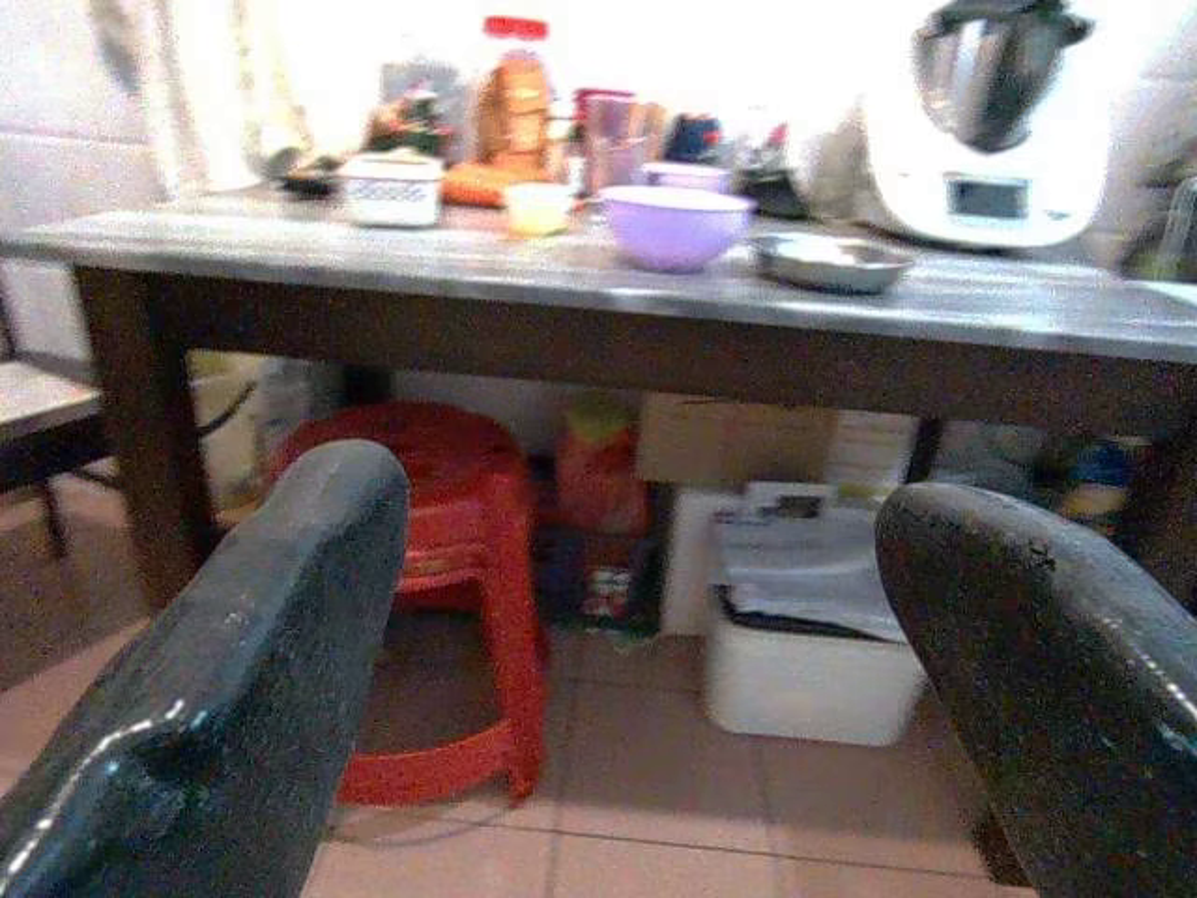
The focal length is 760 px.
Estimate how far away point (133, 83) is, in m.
1.208
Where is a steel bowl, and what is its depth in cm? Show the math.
Position in the image: (808, 260)
Edge pixels: (758, 256), (903, 271)
Size in the image = √((903 - 758)² + (271 - 256)²) = 146 px
Actual size ≈ 12.7 cm
Depth = focal length × actual size / size in the image = 760 × 12.7 / 146 = 66.1 cm
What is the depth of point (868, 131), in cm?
99.6
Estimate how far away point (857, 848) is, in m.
0.980
